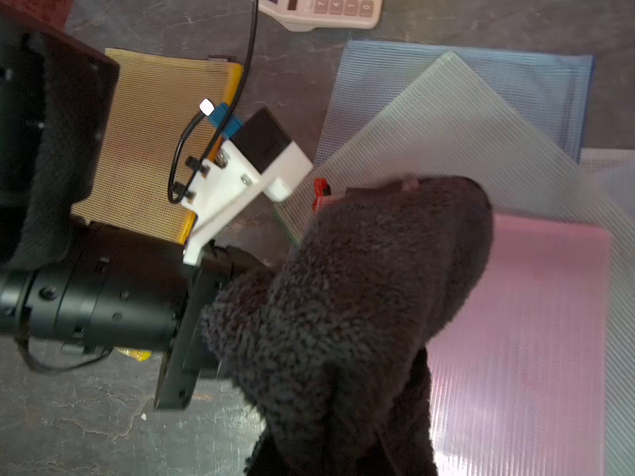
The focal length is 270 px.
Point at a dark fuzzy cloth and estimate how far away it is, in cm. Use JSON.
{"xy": [330, 379], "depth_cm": 6.2}
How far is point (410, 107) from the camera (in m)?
0.280
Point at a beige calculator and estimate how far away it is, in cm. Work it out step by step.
Pixel: (304, 15)
Opposite edges: (270, 15), (380, 15)
Apparent size = 380 - 270 = 110 px
Physical size ≈ 12.5 cm
Depth = focal length * physical size / apparent size = 270 * 12.5 / 110 = 30.7 cm
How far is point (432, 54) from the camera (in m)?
0.285
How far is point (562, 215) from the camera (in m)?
0.230
